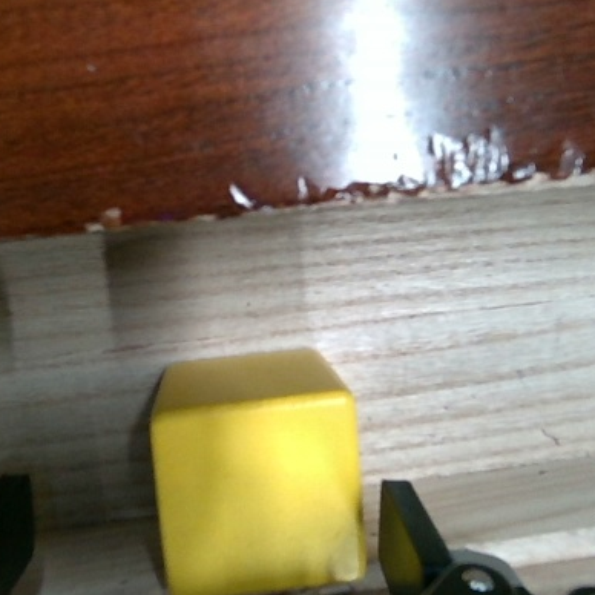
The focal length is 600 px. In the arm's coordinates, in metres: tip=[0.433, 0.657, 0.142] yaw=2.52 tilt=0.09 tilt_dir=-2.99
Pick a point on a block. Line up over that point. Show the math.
Block: pixel (255, 440)
Where the gripper would land: (211, 494)
Offset right in the picture ≈ 0.011 m
Offset up in the picture ≈ 0.022 m
Picture right, in the arm's axes = (cos(yaw), sin(yaw)) = (cos(2.52), sin(2.52)) = (-0.813, 0.582)
Picture up, in the arm's axes = (-sin(yaw), cos(yaw)) = (-0.582, -0.813)
Move = offset right × picture right + offset up × picture up = 0.011 × (-0.813, 0.582) + 0.022 × (-0.582, -0.813) = (-0.022, -0.011) m
Target = tip + move = (0.433, 0.657) + (-0.022, -0.011) = (0.411, 0.646) m
Length of the move = √((-0.022)² + (-0.011)²) = 0.025 m
Lined up before the move (within 0.02 m)? 0.025 ≥ 0.02, so no
